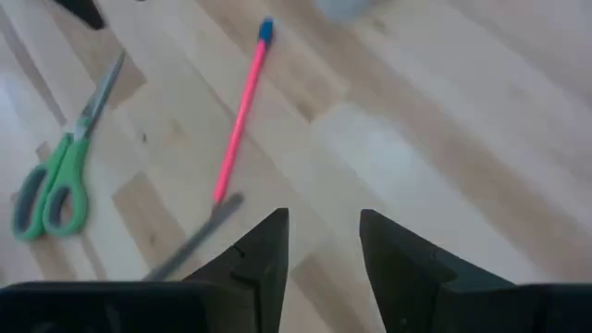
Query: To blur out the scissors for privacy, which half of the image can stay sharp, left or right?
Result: right
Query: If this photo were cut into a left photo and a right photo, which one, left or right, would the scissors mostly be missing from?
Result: right
